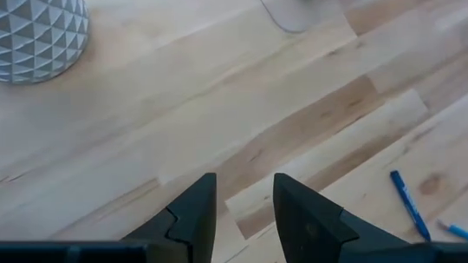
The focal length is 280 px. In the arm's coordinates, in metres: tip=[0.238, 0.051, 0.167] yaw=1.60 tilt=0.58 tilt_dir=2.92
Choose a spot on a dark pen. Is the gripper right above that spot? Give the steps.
Dark pen: at (396, 176)
Spot straight below the gripper: (205, 195)
Gap right in the image ≈ 0.221 m
Gap up in the image ≈ 0.021 m
Image right, in the arm's axes = (cos(yaw), sin(yaw)) = (cos(1.60), sin(1.60)) = (-0.029, 1.000)
Image up, in the arm's axes = (-sin(yaw), cos(yaw)) = (-1.000, -0.029)
Move = gap right × image right + gap up × image up = 0.221 × (-0.029, 1.000) + 0.021 × (-1.000, -0.029) = (-0.027, 0.220) m
New position = tip + move = (0.238, 0.051) + (-0.027, 0.220) = (0.211, 0.271) m
Distance to move = √((-0.027)² + 0.220²) = 0.222 m
Lined up (within 0.02 m)? 0.222 ≥ 0.02, so no
